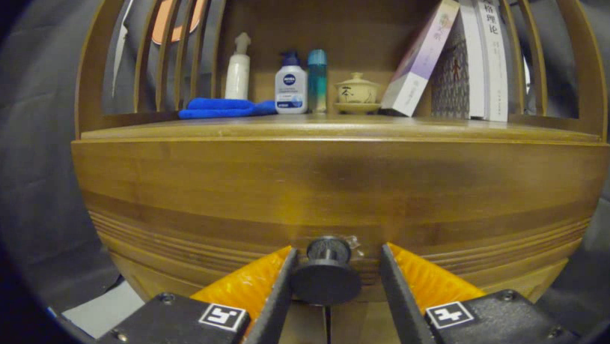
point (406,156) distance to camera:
12.7 cm
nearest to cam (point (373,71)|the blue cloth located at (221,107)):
the blue cloth located at (221,107)
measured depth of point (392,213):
13.7 cm
